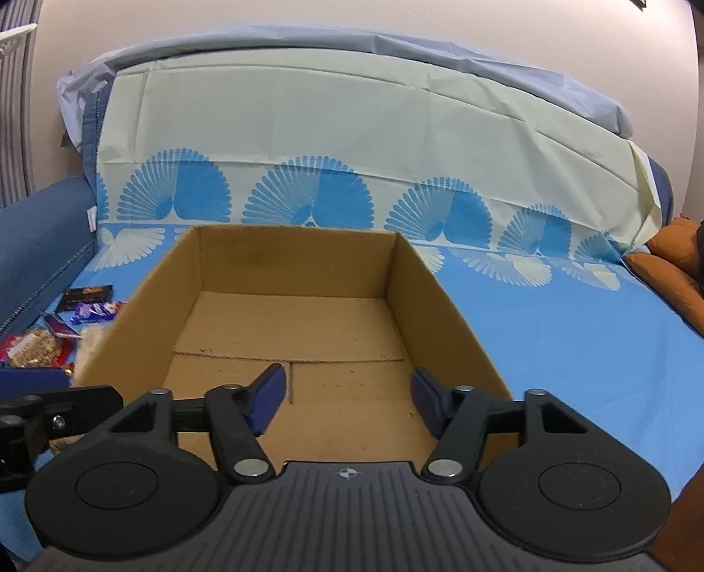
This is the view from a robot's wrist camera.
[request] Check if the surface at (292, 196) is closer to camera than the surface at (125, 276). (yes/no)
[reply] No.
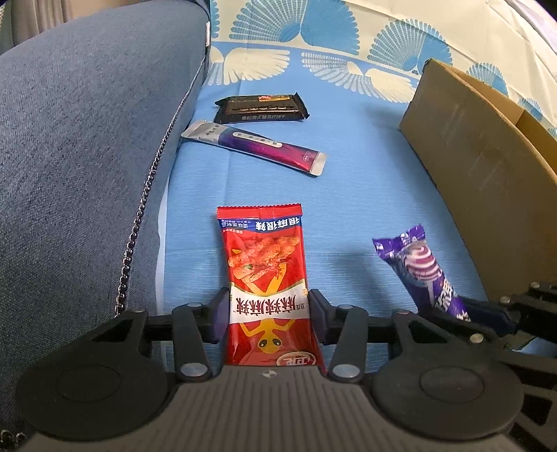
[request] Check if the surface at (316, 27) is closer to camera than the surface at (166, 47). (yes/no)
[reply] No.
